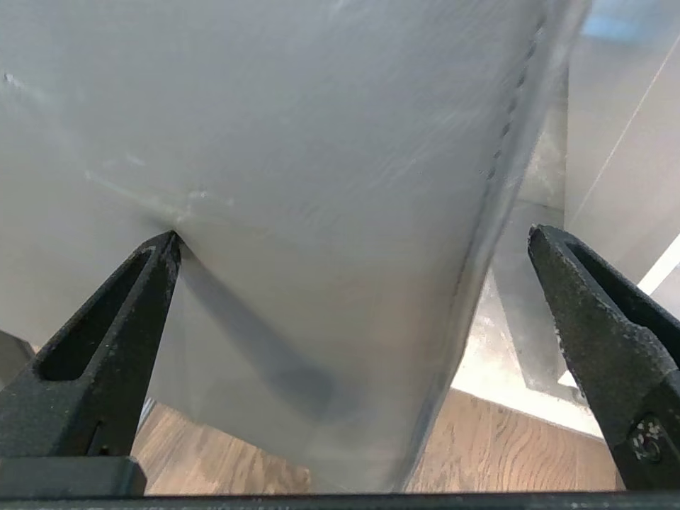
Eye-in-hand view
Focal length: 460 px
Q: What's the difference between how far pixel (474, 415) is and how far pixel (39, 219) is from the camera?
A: 63.5 cm
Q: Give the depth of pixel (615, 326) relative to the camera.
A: 8.2 cm
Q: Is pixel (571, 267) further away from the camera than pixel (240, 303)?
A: no
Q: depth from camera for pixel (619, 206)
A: 66.4 cm
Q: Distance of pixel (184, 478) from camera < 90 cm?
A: yes
